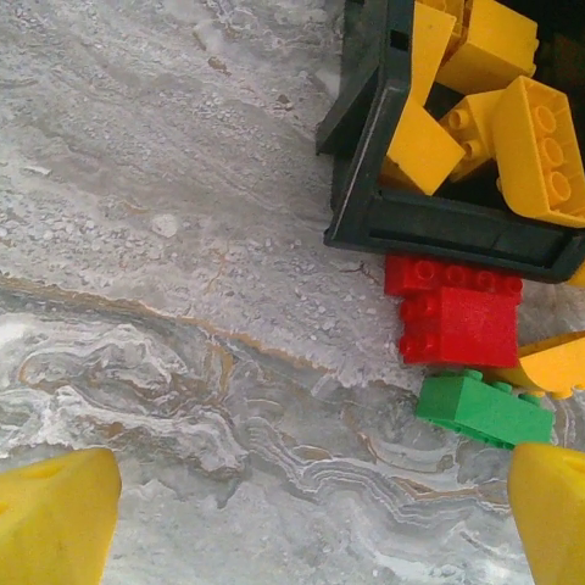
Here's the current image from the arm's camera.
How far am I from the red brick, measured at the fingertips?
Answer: It's 127 millimeters.
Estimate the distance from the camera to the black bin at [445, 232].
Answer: Approximately 198 millimeters.
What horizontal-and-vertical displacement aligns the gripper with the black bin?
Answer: Go 56 millimeters to the right and 9 millimeters up.
